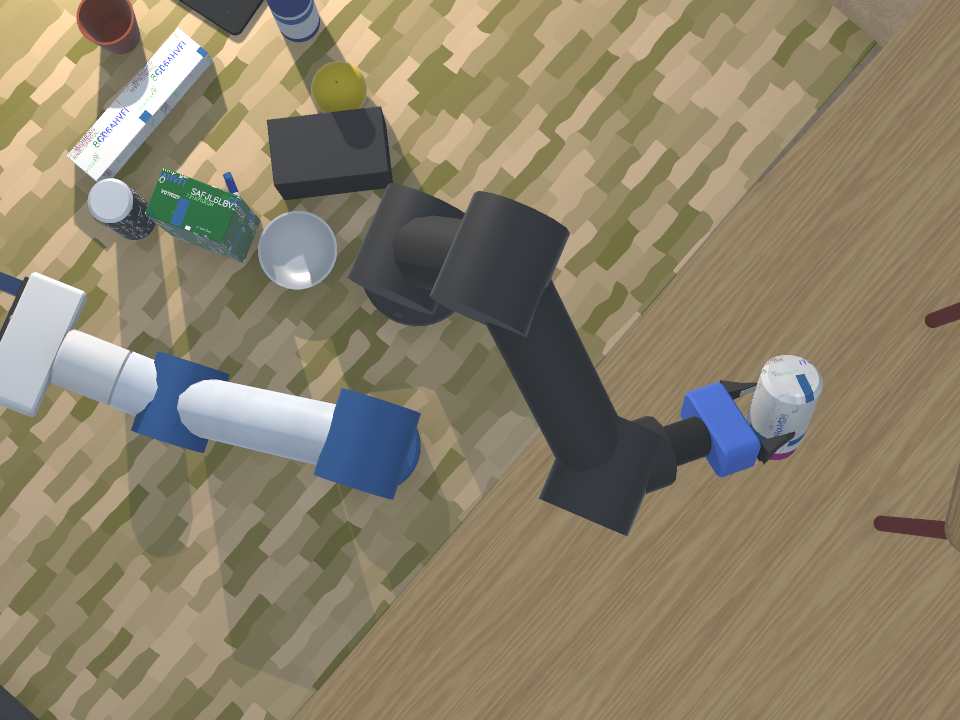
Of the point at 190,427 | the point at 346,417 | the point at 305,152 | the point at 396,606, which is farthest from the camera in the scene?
the point at 396,606

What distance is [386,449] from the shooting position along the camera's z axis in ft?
5.014

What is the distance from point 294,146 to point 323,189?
77mm

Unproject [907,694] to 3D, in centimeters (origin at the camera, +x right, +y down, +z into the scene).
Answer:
(76.2, 59.6, 271.1)

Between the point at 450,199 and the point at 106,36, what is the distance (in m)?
0.481

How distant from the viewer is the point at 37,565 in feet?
6.141

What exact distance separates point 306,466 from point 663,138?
1.987 feet

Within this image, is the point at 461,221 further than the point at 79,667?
No

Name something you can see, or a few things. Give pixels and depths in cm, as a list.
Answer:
- jar (785, 401): 168.4 cm
- box (203, 215): 174.3 cm

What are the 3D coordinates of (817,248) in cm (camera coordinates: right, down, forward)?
(61.6, -20.3, 277.6)

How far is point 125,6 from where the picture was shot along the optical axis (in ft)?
6.160

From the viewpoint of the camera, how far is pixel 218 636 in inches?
73.39

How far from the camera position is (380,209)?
1.698m

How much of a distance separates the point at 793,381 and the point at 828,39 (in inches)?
19.40

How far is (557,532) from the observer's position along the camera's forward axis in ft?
8.977

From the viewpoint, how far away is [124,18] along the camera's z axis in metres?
1.922

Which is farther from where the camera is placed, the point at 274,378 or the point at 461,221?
the point at 274,378

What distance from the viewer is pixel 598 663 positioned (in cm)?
271.7
